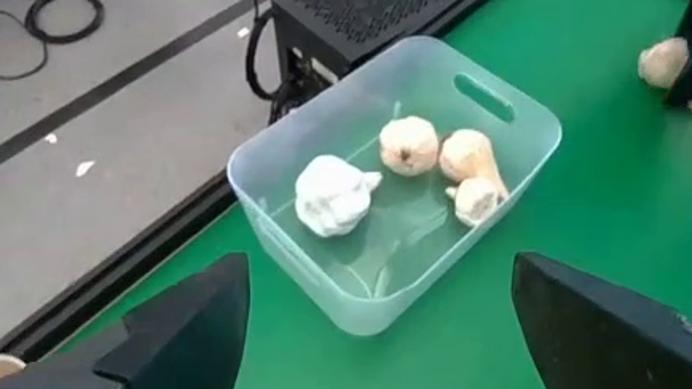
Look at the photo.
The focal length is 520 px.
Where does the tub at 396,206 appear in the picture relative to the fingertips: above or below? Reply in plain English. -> The tub at 396,206 appears above the fingertips in the picture.
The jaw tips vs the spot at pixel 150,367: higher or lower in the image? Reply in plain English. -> In the image, the jaw tips appear higher than the spot at pixel 150,367.
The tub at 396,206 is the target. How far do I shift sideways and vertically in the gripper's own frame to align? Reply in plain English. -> It's 37 millimeters to the right and 92 millimeters down.
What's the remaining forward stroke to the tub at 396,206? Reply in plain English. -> 284 millimeters.
